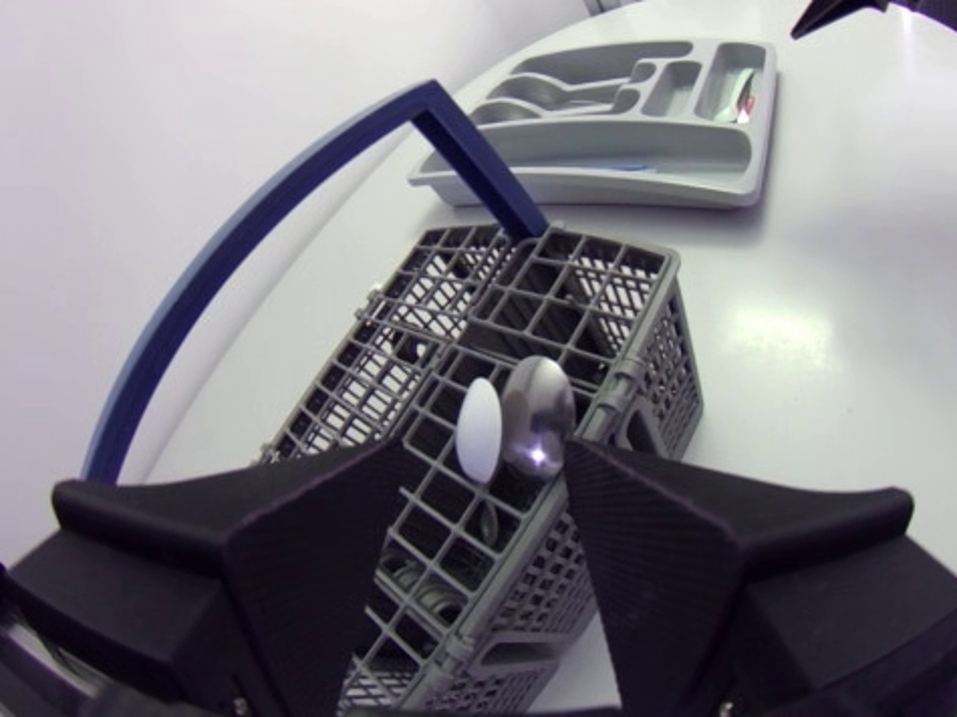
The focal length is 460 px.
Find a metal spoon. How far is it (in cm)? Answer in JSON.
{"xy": [534, 399], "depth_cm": 12.4}
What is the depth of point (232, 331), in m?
0.634
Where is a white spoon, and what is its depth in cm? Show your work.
Location: (480, 427)
Opposite edges: (474, 480), (483, 379)
Size in pixels = √((483 − 474)² + (480 − 379)²) = 101 px
Actual size ≈ 3.0 cm
Depth = focal length × actual size ÷ size in pixels = 460 × 3.0 ÷ 101 = 13.7 cm
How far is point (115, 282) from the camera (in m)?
0.488
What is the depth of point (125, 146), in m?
0.454
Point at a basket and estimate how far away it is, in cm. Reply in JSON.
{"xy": [442, 585], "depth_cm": 12.8}
